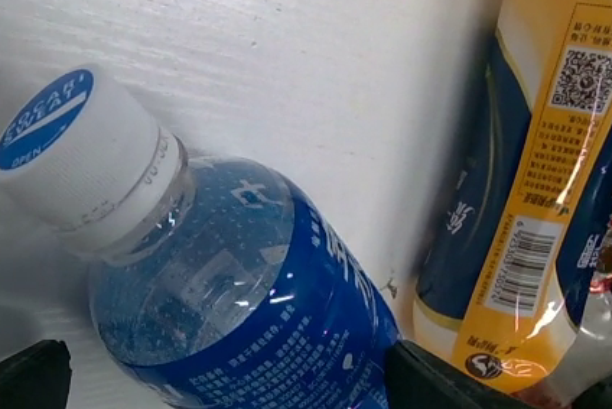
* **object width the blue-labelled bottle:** 5.5 cm.
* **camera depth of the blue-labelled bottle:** 11.4 cm.
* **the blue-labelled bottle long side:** 10.9 cm.
